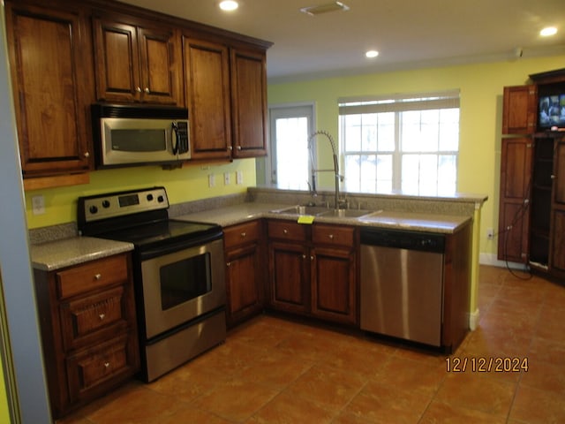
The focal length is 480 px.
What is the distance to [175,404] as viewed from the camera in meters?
2.68

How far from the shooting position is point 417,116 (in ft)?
18.5

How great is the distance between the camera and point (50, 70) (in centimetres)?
261

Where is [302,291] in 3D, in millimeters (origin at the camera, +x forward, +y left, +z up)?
(3699, -154, -618)

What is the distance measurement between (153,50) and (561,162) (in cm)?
368

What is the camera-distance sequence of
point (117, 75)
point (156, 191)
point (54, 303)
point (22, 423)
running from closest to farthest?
point (22, 423) → point (54, 303) → point (117, 75) → point (156, 191)

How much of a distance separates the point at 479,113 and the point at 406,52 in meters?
1.11

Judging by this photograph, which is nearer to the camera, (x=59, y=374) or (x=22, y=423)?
(x=22, y=423)

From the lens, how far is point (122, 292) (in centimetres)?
274

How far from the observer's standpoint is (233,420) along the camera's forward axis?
99.3 inches

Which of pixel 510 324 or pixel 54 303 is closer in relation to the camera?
pixel 54 303

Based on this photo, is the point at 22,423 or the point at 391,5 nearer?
the point at 22,423

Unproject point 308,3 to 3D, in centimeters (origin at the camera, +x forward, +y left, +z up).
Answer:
(301, -16, 131)

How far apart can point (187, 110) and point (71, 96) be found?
85 centimetres

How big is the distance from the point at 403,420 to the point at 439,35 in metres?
3.08

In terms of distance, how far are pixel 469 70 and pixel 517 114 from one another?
0.76 metres

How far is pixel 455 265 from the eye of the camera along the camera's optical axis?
3088mm

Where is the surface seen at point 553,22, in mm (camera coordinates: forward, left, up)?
(3646, -2063, 1443)

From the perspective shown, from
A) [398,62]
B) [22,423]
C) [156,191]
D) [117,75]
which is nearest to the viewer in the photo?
[22,423]

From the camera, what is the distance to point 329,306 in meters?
3.58

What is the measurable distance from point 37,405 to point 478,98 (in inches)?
204

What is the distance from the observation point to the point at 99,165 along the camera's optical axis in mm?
2877

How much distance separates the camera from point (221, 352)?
3.29 m
